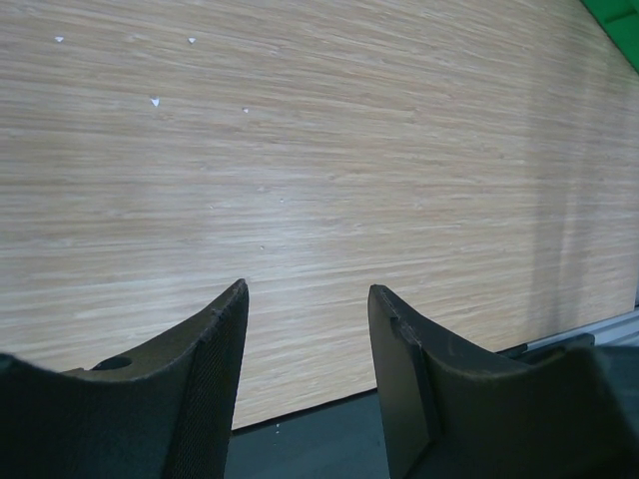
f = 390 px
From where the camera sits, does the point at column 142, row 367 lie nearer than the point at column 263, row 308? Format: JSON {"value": true}
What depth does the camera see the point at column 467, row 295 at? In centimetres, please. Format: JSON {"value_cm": 45.8}
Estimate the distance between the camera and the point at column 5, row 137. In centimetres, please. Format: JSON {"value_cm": 23.6}
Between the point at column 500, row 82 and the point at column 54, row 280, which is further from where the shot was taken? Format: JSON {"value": "point at column 500, row 82"}
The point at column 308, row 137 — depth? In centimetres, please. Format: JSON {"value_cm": 33.3}
